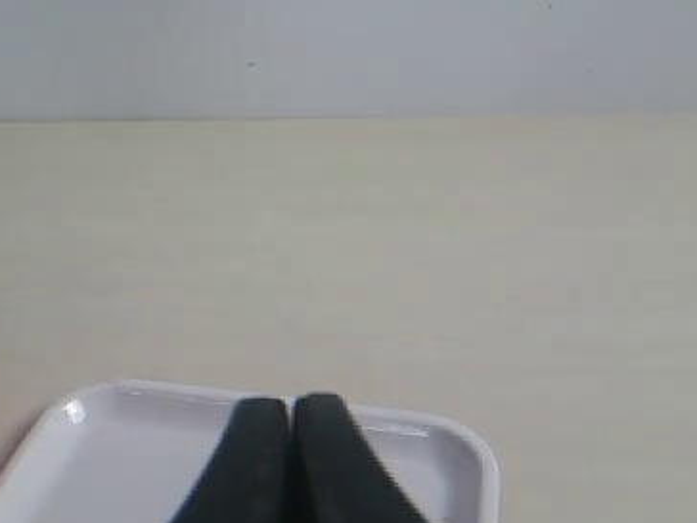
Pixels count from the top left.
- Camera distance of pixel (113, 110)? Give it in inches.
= 28.4
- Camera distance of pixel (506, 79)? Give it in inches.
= 27.0
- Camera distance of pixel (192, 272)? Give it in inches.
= 20.9
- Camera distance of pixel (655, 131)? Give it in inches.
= 26.6
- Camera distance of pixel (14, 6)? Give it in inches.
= 26.6
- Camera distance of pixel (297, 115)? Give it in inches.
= 28.1
